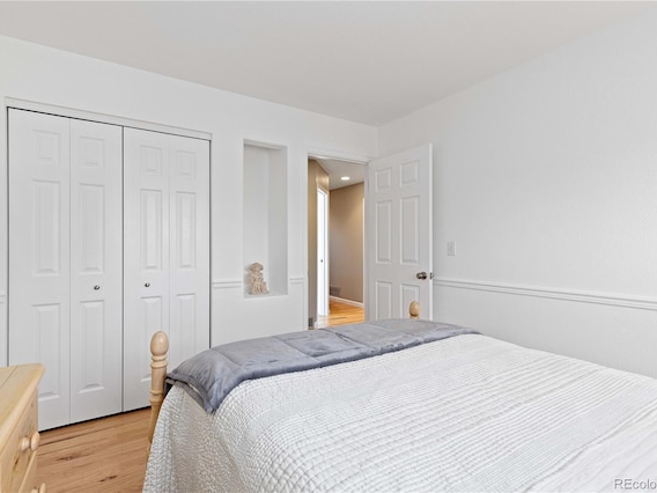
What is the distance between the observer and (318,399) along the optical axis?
3.54 feet

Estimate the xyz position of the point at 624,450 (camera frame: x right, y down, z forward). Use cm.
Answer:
(70, 48, 86)

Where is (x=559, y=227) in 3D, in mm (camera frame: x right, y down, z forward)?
(1507, -125, 2374)

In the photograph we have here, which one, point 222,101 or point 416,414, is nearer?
point 416,414

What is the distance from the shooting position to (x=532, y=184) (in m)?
2.52

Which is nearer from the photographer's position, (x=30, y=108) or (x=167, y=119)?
(x=30, y=108)

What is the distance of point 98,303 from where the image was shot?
2426 millimetres

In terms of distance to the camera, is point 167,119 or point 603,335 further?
point 167,119

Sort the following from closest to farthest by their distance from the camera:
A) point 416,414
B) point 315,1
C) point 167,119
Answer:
1. point 416,414
2. point 315,1
3. point 167,119

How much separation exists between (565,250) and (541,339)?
24.5 inches

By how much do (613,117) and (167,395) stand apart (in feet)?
9.13

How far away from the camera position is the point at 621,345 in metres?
2.10

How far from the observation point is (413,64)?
99.4 inches

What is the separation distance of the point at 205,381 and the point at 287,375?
28cm

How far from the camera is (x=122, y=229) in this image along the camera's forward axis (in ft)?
8.20

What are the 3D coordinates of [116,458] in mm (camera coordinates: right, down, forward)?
(-1198, 1195, 1964)

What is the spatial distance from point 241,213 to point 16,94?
5.27 feet

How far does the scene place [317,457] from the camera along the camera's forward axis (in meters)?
0.79

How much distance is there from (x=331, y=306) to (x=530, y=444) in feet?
20.1

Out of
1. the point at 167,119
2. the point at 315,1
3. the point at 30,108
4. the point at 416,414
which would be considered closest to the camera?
the point at 416,414

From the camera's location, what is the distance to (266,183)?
138 inches

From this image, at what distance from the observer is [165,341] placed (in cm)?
141

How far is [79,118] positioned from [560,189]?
3256 millimetres
